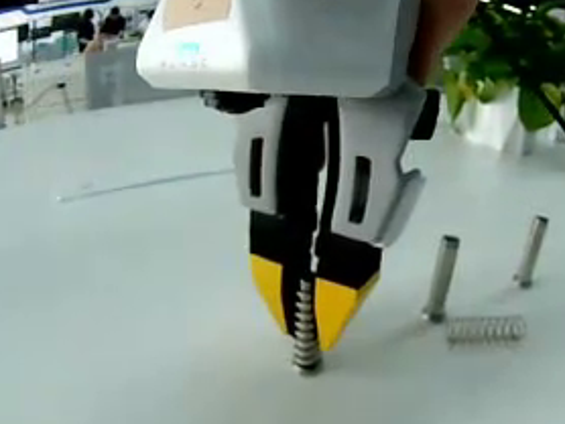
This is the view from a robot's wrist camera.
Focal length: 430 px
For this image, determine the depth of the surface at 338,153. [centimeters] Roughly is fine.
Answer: About 17 cm.
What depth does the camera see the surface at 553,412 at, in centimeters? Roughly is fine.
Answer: I'd estimate 18 cm.
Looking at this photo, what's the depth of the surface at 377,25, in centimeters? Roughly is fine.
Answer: The depth is 11 cm.
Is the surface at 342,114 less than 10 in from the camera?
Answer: Yep.
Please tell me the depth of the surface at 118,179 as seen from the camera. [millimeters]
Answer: I'd estimate 503 mm.
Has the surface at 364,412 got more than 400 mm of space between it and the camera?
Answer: Nope.
